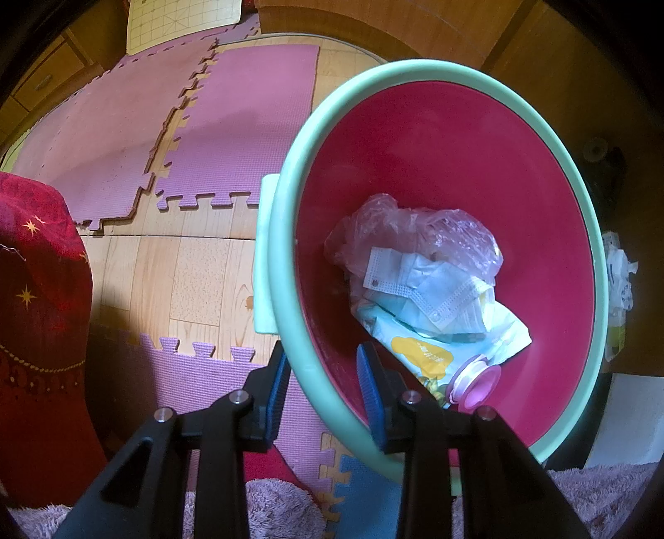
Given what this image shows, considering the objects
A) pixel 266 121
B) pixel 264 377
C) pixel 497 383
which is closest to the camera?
pixel 264 377

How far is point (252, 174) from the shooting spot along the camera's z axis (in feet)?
1.17

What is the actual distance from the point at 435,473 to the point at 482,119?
214 mm

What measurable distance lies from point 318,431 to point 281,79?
0.63m

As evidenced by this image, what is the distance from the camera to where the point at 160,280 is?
33.5cm

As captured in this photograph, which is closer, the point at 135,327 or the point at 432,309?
the point at 432,309

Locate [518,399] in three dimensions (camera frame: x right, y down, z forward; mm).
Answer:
(152, 94, 138)

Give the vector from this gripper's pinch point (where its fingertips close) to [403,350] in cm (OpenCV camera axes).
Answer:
(6.5, 2.4, 6.6)

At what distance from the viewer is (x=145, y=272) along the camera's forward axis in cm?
33.5

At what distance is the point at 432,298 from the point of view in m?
0.20

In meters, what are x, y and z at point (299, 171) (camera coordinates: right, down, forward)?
(-0.011, -0.047, 0.103)

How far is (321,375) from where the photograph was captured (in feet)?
0.31

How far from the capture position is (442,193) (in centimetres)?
22.4

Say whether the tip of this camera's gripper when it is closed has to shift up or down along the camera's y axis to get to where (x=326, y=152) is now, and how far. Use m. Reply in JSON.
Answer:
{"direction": "up", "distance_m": 0.107}

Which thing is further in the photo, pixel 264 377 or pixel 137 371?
pixel 137 371

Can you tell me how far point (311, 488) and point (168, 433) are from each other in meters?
0.38

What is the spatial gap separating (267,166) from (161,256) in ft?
0.73

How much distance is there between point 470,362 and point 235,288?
29.8cm

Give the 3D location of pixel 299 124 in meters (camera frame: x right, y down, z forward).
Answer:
(-0.044, -0.265, 0.369)

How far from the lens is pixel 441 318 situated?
19.5 cm

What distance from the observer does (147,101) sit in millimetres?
366

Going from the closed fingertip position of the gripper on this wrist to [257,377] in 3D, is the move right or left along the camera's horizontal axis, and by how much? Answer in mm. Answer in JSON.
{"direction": "left", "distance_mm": 25}

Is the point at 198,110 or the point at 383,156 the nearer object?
the point at 383,156

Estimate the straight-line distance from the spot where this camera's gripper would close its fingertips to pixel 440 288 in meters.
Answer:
0.12

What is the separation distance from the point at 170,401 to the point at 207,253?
0.798ft

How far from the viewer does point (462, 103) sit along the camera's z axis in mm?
128

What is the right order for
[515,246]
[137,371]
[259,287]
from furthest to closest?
[137,371], [515,246], [259,287]
